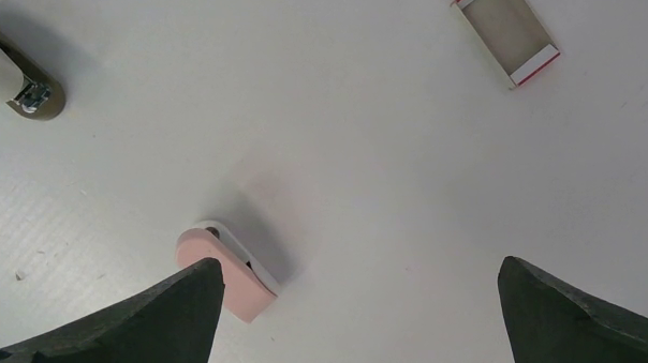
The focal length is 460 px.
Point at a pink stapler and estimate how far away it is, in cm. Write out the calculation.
Position in the image: (208, 240)
Endpoints: (187, 231), (264, 308)
Size in the image = √((264 − 187)² + (308 − 231)²) = 109 px
Physical size ≈ 6.0 cm
Depth = focal length × physical size ÷ size in the image = 460 × 6.0 ÷ 109 = 25.3 cm
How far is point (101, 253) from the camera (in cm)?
27.5
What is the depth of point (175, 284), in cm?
11.4
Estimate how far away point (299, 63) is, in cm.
28.3
